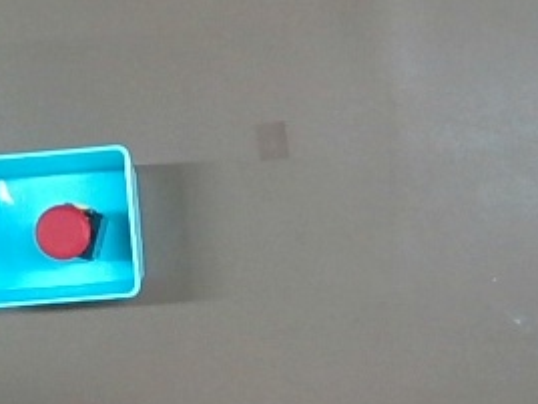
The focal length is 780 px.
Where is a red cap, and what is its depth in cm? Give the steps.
Pixel: (65, 228)
Edge pixels: (37, 232), (93, 232)
Size in the image = 93 − 37 = 56 px
True size ≈ 3.9 cm
Depth = focal length × true size ÷ size in the image = 780 × 3.9 ÷ 56 = 54.3 cm
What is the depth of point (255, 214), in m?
0.624
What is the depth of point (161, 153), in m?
0.621
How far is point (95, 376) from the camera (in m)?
0.625
